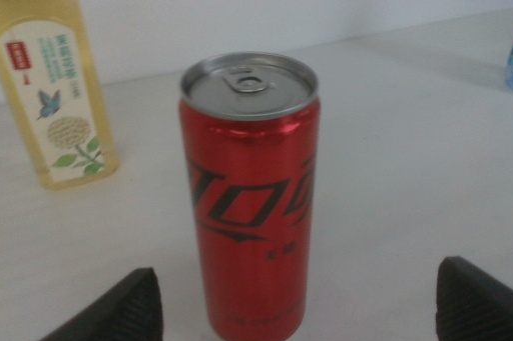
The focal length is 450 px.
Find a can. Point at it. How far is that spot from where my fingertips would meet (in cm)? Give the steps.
Where the fingertips would meet: pixel (302, 297), depth ≈ 11.9 cm
Can: pixel (248, 201), depth ≈ 18.0 cm
Ahead = object depth − fingertip depth = 18.0 − 11.9 = 6.1 cm
Right of the fingertips ≈ -1.9 cm
Down from the fingertips ≈ -2.2 cm
Distance = √(ahead² + right² + down²) = √(6.1² + (-1.9)² + (-2.2)²) = 6.8 cm
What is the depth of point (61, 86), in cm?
30.7
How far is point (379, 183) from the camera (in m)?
0.374
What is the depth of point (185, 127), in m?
0.174
